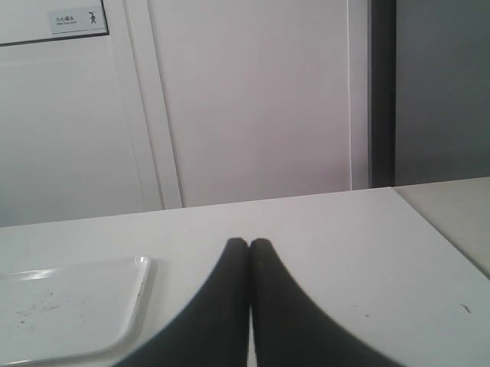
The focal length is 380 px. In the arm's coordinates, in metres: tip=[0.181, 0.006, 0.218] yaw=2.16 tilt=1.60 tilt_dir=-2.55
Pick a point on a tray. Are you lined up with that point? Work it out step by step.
Tray: pixel (68, 306)
Spot straight below the gripper: below the picture
Error right in the picture ≈ -0.233 m
Error up in the picture ≈ 0.285 m
Picture right, in the arm's axes = (cos(yaw), sin(yaw)) = (cos(2.16), sin(2.16)) = (-0.556, 0.831)
Picture up, in the arm's axes = (-sin(yaw), cos(yaw)) = (-0.831, -0.556)
Move = error right × picture right + error up × picture up = -0.233 × (-0.556, 0.831) + 0.285 × (-0.831, -0.556) = (-0.107, -0.352) m
New position = tip + move = (0.181, 0.006) + (-0.107, -0.352) = (0.074, -0.346) m
Length of the move = √((-0.107)² + (-0.352)²) = 0.368 m
Lined up (within 0.02 m)? 0.368 ≥ 0.02, so no
